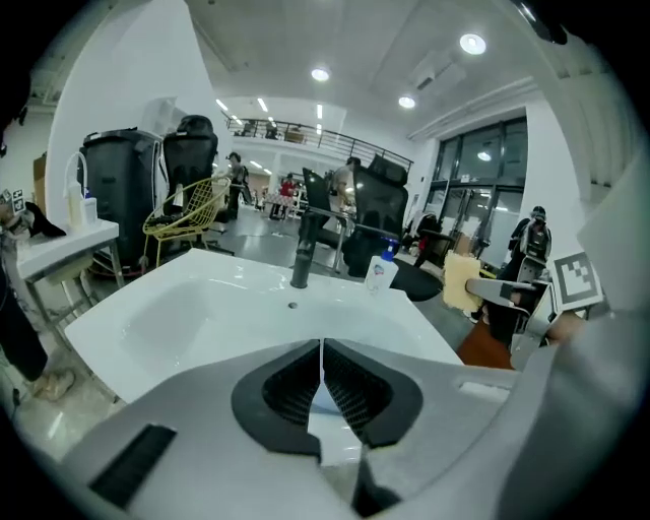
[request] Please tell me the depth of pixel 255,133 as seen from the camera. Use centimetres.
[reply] That's 429.0 centimetres.
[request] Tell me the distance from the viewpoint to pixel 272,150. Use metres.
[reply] The depth is 4.419 metres.
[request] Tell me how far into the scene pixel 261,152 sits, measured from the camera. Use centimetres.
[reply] The depth is 446.3 centimetres.
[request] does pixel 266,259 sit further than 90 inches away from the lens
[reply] No.
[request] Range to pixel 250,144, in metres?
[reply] Roughly 4.251 metres from the viewpoint.
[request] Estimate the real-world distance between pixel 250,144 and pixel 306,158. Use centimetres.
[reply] About 205.3 centimetres, straight-line.
